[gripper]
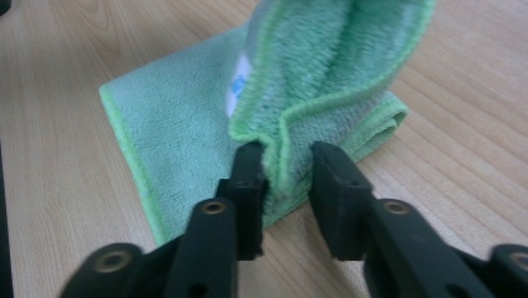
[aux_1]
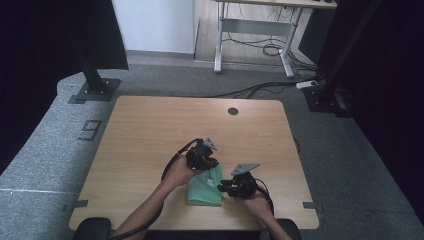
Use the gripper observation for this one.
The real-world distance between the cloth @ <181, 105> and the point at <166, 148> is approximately 1.0 inches.
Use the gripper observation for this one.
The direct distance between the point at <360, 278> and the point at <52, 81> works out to 9.8 inches.
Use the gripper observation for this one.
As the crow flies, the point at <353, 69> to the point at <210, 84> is 3.5 inches.
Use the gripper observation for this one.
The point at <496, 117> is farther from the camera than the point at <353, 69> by 1.2 inches.
